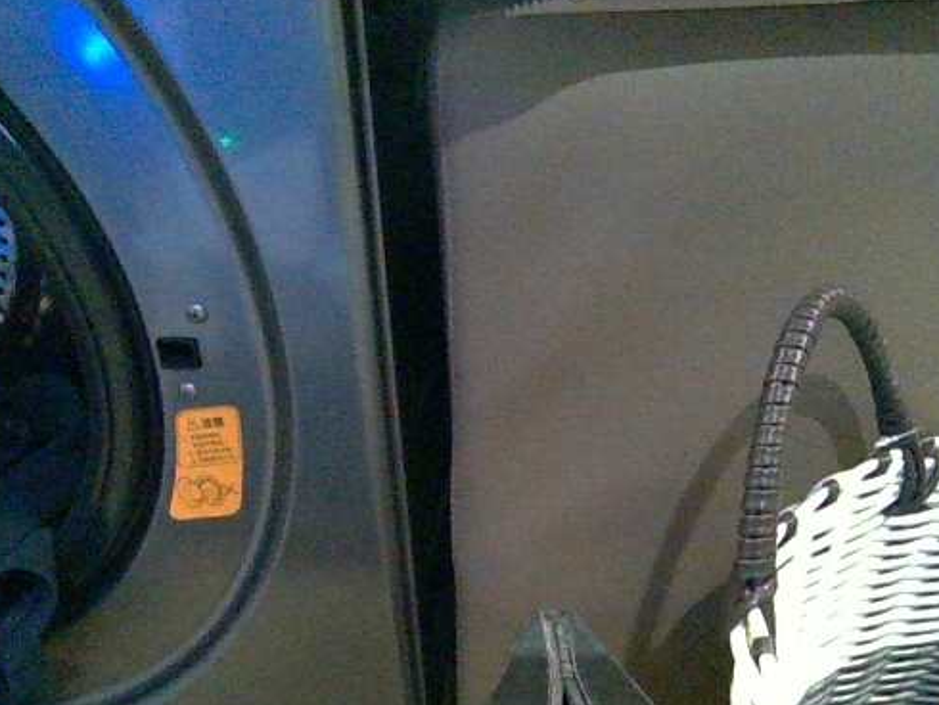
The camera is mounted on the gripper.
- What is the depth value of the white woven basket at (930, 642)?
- 39.9 cm.
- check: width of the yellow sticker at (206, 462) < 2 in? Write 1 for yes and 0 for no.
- 1
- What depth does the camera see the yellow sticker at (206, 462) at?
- 36.9 cm.
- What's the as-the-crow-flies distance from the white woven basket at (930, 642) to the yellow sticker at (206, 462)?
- 38.4 cm.
